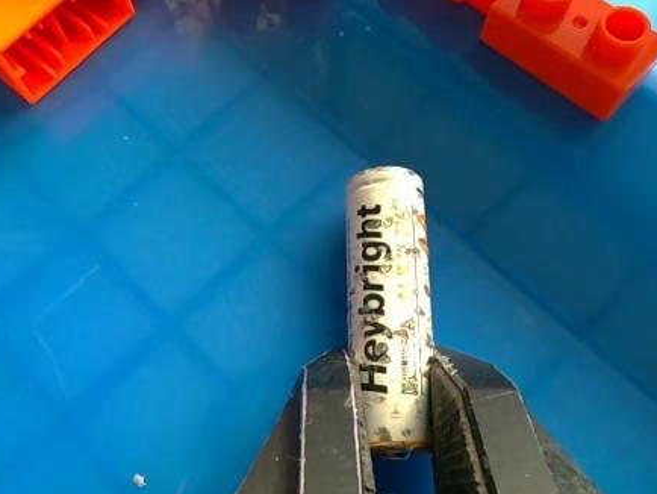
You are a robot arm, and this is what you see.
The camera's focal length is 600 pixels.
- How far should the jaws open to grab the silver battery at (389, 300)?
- Around 13 mm, I'd say.
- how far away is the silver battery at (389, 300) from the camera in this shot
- Looks like 97 mm.
